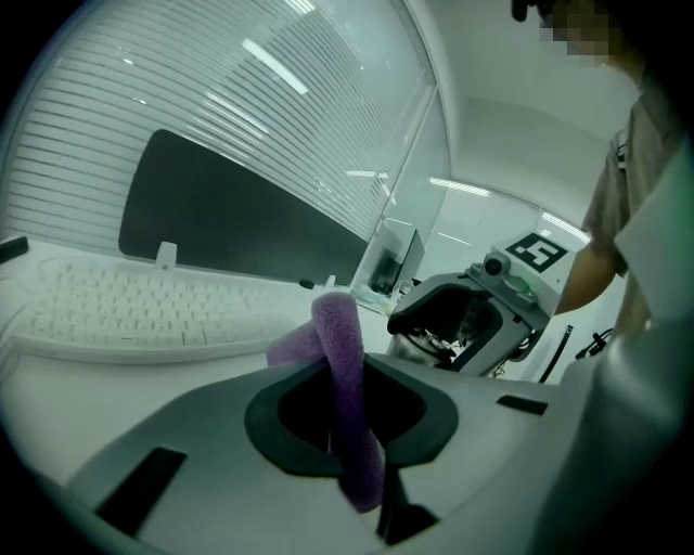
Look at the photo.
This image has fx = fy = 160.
> Depth check: is point <306, 170> in front of point <310, 255> from the camera's point of view?
yep
> What's the z-distance of point <313, 164> from the camera, in inches?
16.7
> Range to point <285, 319>, in inches?
10.5
> What's the as-the-crow-flies distance from point <349, 378> to point <313, 164>, in inches?
20.7
